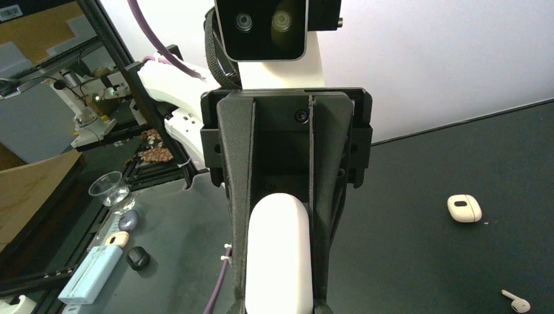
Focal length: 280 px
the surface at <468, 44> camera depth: 624 mm
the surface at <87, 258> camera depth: 614 mm
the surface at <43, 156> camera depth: 2980 mm
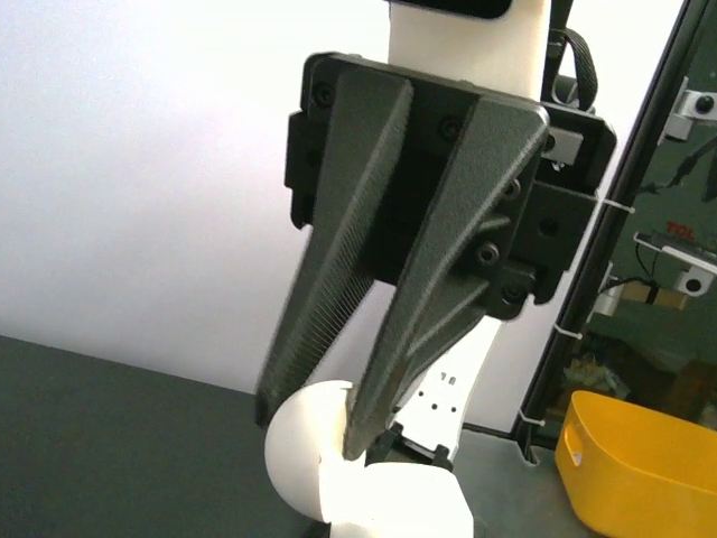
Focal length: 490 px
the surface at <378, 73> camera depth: 128 mm
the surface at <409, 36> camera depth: 139 mm
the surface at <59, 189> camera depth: 698 mm
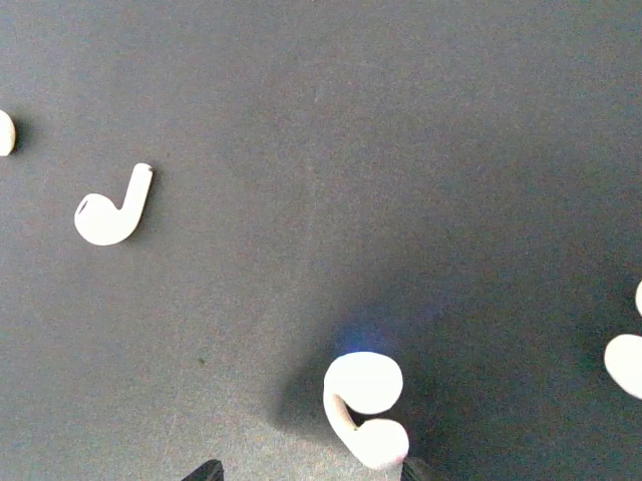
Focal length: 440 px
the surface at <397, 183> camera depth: 119 mm
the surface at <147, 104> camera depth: 151 mm
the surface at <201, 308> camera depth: 138 mm
